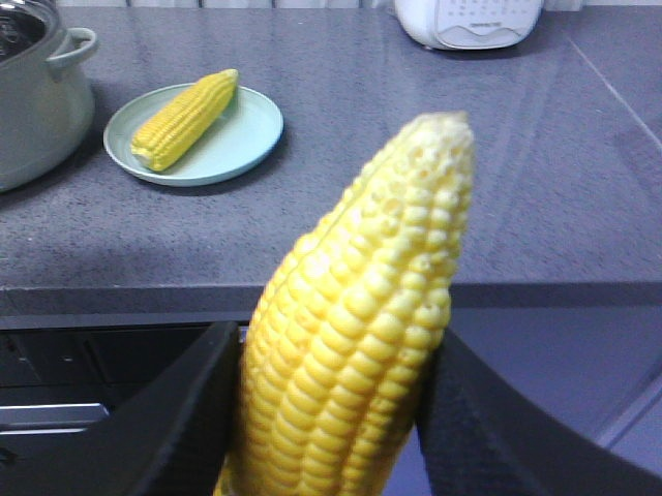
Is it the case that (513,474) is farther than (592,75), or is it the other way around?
(592,75)

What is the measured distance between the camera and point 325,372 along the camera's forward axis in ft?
0.310

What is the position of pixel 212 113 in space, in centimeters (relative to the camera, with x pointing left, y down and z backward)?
(14.2, -14.2, -60.1)

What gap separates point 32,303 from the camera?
1.521 feet

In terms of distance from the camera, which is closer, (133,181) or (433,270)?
(433,270)

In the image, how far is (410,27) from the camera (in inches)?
30.08

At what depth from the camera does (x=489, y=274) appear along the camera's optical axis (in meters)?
0.459

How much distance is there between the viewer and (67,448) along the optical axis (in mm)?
68

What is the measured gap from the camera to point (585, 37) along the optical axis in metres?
0.833

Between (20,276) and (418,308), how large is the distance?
0.468 m

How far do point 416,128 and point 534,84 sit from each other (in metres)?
0.694

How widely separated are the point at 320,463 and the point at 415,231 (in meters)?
0.048

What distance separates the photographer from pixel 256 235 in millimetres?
499

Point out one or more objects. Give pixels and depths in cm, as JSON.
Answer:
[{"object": "pot", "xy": [41, 93], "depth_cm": 51.8}]

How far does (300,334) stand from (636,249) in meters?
0.484

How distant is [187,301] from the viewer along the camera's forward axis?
0.477 metres

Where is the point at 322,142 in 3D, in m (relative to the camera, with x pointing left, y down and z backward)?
(0.014, -0.109, -0.607)

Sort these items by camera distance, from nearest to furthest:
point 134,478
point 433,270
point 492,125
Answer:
point 134,478
point 433,270
point 492,125
